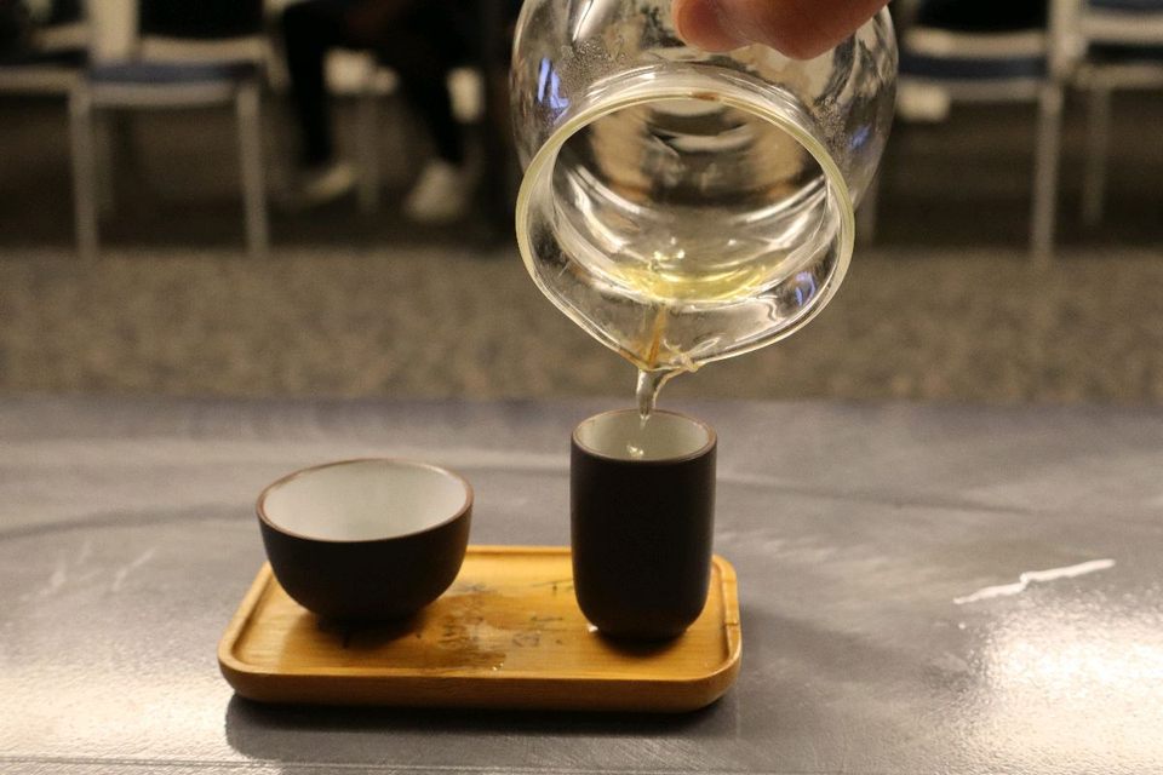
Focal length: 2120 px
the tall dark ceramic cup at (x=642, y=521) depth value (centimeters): 51.3
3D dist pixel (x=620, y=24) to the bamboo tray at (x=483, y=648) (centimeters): 15.7
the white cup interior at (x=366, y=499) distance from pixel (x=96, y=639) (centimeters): 7.8
